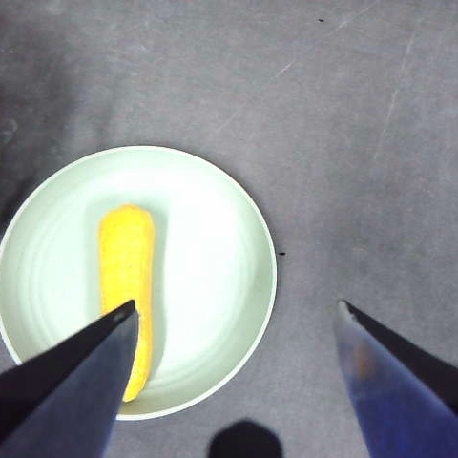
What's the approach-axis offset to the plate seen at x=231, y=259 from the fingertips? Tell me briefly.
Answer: 19.9 centimetres.
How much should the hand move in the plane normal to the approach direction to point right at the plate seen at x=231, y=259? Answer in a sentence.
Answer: Move 0.5 centimetres left and 7.7 centimetres down.
